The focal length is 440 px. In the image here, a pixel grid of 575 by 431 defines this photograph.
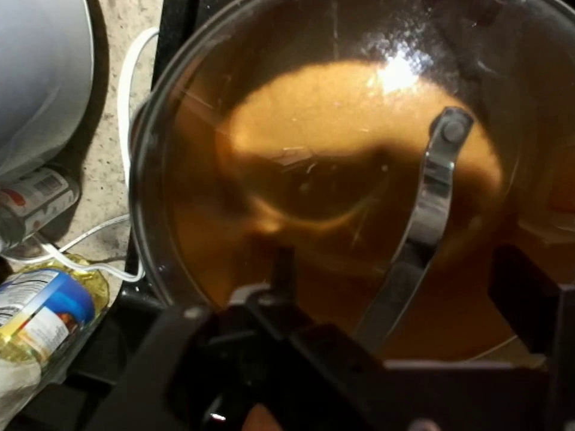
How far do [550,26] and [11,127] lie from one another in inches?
12.09

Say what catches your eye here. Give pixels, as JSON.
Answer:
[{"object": "glass lid", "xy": [345, 174]}]

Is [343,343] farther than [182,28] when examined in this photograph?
No

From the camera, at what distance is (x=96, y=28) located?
1.189 ft

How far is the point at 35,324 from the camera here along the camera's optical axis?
0.401 m

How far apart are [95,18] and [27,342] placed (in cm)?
27.6

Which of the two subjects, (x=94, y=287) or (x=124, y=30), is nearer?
(x=124, y=30)

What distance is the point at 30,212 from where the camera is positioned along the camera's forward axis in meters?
0.375

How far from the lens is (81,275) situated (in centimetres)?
45.6

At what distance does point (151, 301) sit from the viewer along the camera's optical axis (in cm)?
40.8

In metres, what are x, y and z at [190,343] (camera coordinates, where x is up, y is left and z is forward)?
(-0.029, 0.022, 0.102)

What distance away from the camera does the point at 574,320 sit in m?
0.102

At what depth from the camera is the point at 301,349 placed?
0.091 metres

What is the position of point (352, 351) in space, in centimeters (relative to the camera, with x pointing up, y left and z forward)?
(-2.8, -1.4, 9.1)

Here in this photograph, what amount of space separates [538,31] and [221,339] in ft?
0.518

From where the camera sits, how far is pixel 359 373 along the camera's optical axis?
0.084m

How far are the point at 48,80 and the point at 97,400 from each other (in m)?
0.232

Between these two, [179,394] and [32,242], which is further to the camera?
[32,242]
